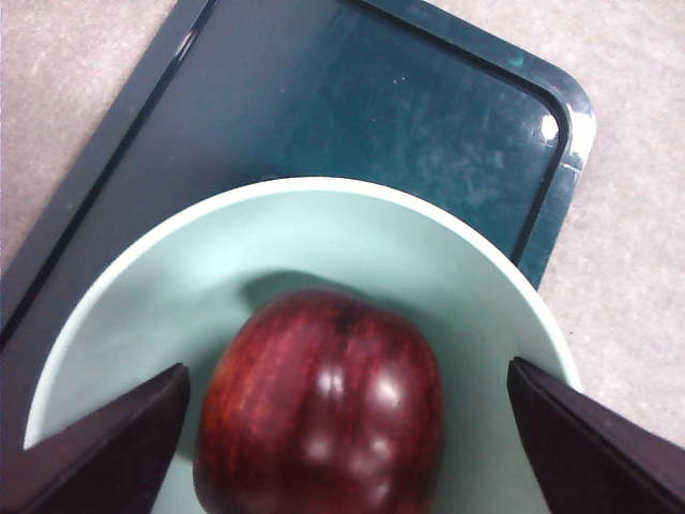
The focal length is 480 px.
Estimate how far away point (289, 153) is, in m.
0.179
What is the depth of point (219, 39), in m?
0.185
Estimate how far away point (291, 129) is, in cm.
18.1
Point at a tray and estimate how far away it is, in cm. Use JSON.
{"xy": [375, 96], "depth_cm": 18.7}
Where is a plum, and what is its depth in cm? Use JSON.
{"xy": [322, 407], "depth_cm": 10.7}
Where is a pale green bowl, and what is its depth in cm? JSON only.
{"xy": [322, 192], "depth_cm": 12.1}
